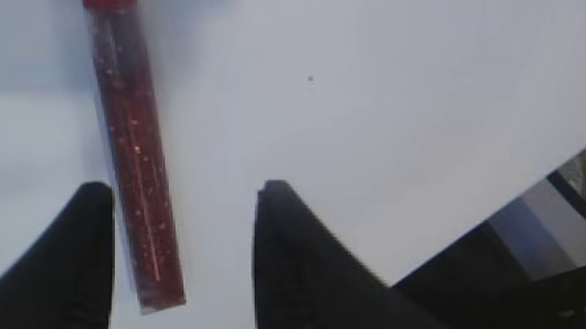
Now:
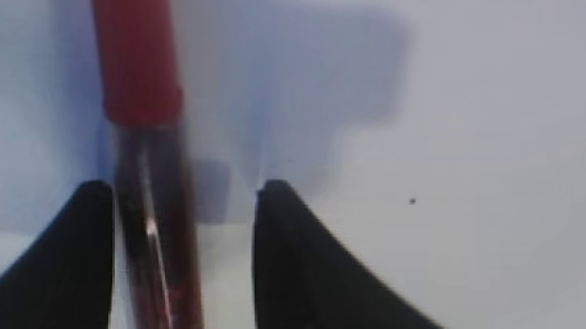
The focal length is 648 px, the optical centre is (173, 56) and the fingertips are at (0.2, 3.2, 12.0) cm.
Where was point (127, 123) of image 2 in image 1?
[99, 9]
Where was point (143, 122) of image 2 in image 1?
[110, 8]
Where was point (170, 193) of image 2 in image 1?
[132, 61]
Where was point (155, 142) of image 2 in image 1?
[117, 22]
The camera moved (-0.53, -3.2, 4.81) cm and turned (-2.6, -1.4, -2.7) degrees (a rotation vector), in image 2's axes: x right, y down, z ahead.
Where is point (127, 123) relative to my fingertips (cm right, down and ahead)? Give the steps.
Same point in image 1: (99, 9)
Lens distortion: small
Corrected for the turn = (99, 9) rotated by (2.6, 1.4, 2.7) degrees = (118, -24)
Shift in y = -24 - 123 = -147 px
Pixels from centre = -24 - 56 = -80 px
Depth = (focal length × move down - pixels from centre × move ahead) / shift = (648 × (-3.2) - (-80) × 4.81) / (-147) = (-2073.6 - (-384.8)) / (-147) = -1688.8 / (-147) = 11.5 cm
Right of the camera = (x - centre x) × depth / focal length = (127 - 173) × 11.5 / 648 = -0.8 cm
Down from the camera = (y - centre y) × depth / focal length = (123 - 56) × 11.5 / 648 = 1.2 cm
From the fingertips = (right, down, depth) - fingertips = (-0.8, 1.2, 11.5) - (0.2, 3.2, 12.0) = (-1.0, -2.0, -0.5) cm
Between the fingers? no
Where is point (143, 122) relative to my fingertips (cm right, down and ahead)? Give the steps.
Same point in image 1: (110, 8)
Lens distortion: small
Corrected for the turn = (110, 8) rotated by (2.6, 1.4, 2.7) degrees = (129, -24)
Shift in y = -24 - 122 = -146 px
Pixels from centre = -24 - 56 = -80 px
Depth = (focal length × move down - pixels from centre × move ahead) / shift = (648 × (-3.2) - (-80) × 4.81) / (-146) = (-2073.6 - (-384.8)) / (-146) = -1688.8 / (-146) = 11.6 cm
Right of the camera = (x - centre x) × depth / focal length = (143 - 173) × 11.6 / 648 = -0.5 cm
Down from the camera = (y - centre y) × depth / focal length = (122 - 56) × 11.6 / 648 = 1.2 cm
From the fingertips = (right, down, depth) - fingertips = (-0.5, 1.2, 11.6) - (0.2, 3.2, 12.0) = (-0.7, -2.0, -0.4) cm
Between the fingers? no
